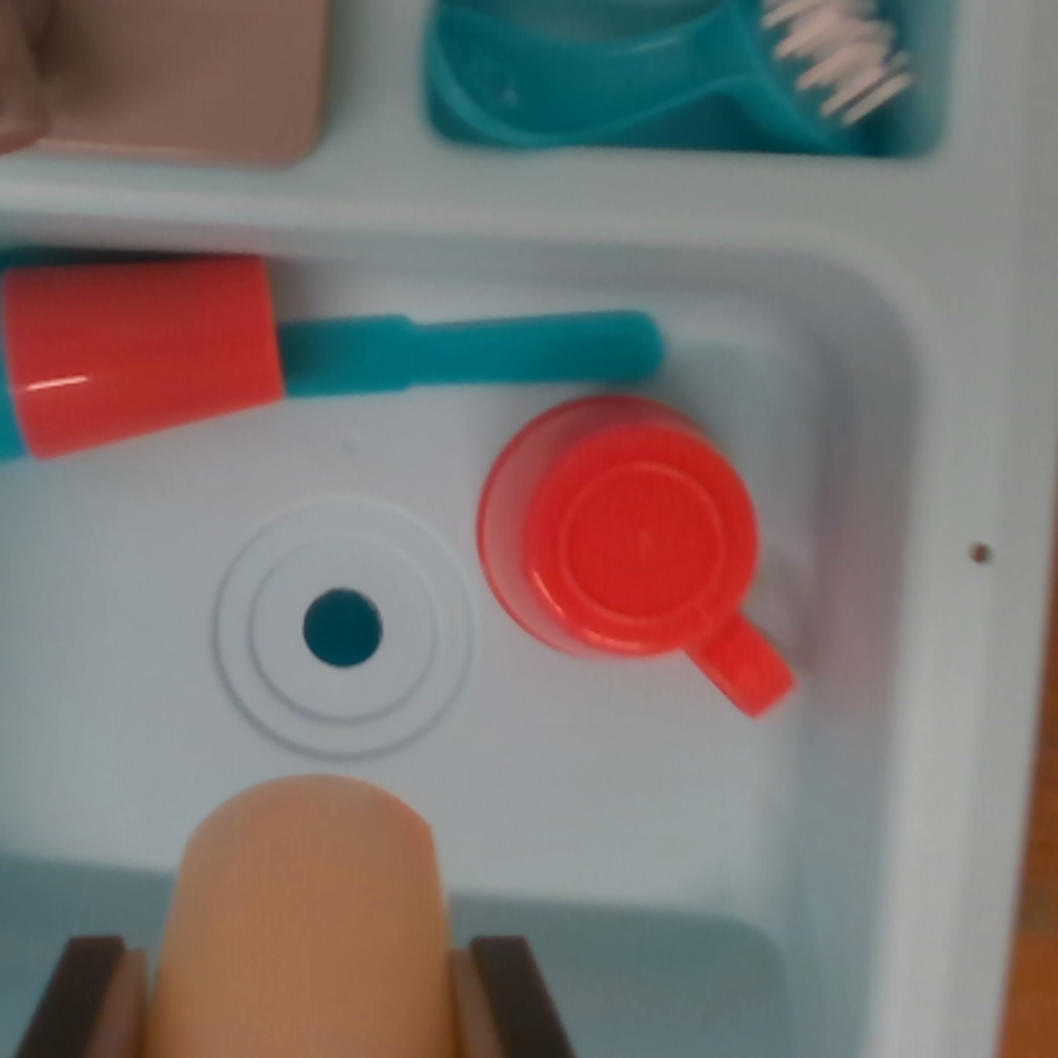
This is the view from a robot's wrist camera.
Where along the depth axis is the red cup at (617, 522), counting from the camera?
30.4 cm
What gripper opening do I need for the drain at (346, 612)?
5.7 cm
which is nearer, the tan rounded block or the drain at (346, 612)
The tan rounded block
Give an estimate of the distance between the tan rounded block at (305, 949) and the red cup at (617, 522).
17.8 cm
